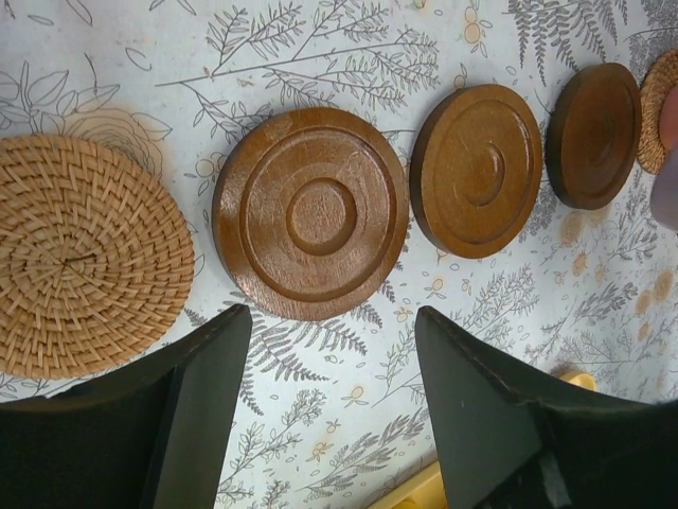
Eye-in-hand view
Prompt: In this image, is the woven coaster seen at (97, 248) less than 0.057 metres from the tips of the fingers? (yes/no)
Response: no

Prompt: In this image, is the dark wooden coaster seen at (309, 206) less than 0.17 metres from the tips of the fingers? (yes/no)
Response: yes

